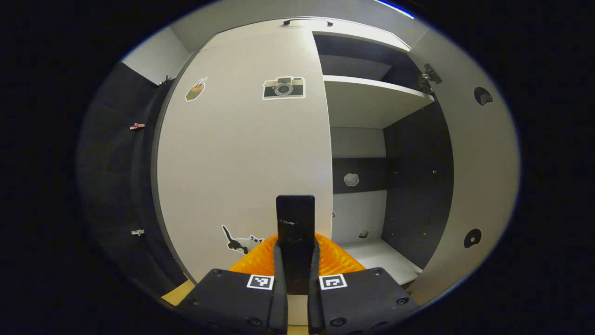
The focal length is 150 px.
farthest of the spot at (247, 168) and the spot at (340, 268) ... spot at (247, 168)
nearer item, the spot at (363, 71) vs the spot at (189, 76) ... spot at (189, 76)
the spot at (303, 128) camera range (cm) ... 14.8
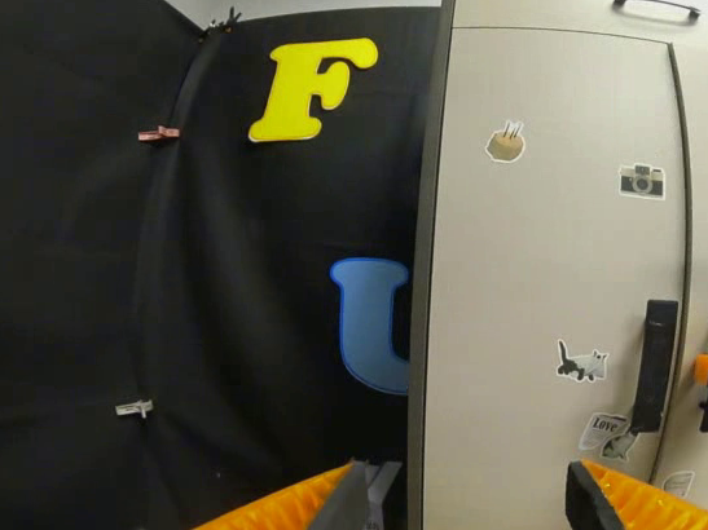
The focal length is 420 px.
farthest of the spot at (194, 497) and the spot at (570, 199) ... spot at (194, 497)
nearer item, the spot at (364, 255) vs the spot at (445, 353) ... spot at (445, 353)
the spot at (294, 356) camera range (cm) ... 89.3
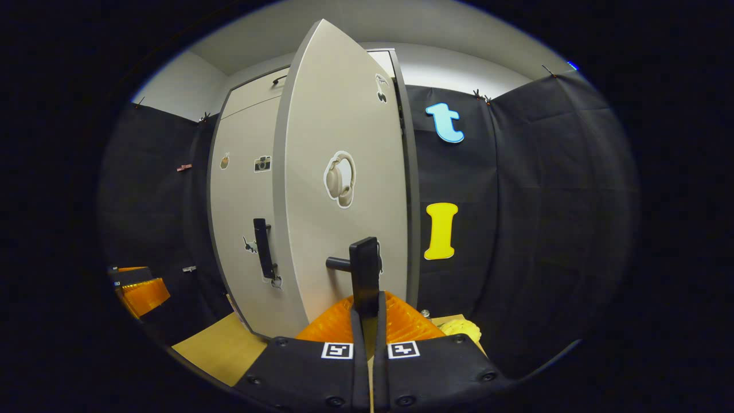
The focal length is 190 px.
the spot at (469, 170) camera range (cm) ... 42.4
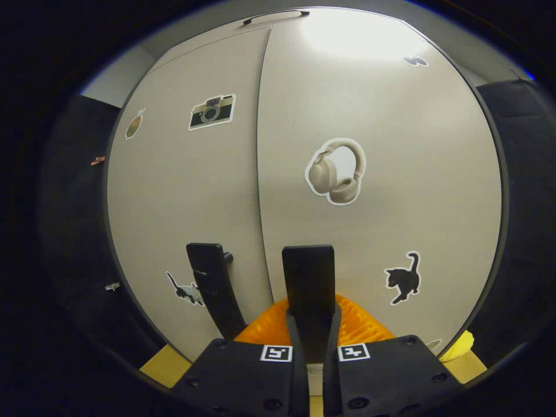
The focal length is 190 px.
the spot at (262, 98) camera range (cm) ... 13.9
